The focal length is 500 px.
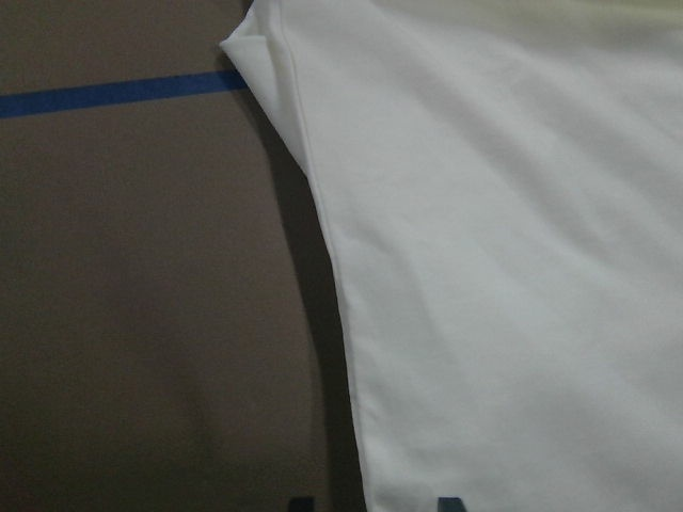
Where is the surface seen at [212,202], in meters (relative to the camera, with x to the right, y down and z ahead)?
(-0.052, -0.023, 0.199)

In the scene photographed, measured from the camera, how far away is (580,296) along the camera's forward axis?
0.208 meters

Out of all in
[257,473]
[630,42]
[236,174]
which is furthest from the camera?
[630,42]

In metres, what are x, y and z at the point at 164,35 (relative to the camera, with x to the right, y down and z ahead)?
(-0.078, -0.098, 0.217)

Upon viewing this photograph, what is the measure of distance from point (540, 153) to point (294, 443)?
0.543 ft

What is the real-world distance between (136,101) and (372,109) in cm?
10.0

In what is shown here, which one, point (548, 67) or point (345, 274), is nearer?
point (345, 274)

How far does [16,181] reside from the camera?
187mm

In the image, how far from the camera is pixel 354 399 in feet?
0.587

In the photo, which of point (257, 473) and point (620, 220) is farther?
point (620, 220)

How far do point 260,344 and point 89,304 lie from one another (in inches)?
2.49

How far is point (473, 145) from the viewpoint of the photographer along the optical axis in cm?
22.3

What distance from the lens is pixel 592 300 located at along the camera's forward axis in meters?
0.208

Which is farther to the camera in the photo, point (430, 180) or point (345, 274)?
point (430, 180)

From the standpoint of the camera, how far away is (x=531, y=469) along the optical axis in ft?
0.610

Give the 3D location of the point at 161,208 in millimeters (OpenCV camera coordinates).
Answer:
(-71, -20, 194)

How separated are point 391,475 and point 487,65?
7.43 inches

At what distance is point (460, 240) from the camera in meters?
0.206

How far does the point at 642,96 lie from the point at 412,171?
137 millimetres

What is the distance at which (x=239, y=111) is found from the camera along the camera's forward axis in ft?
0.700

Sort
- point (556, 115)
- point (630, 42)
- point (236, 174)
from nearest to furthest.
point (236, 174)
point (556, 115)
point (630, 42)

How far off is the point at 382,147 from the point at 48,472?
0.171 meters

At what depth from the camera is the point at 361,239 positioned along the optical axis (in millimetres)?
196
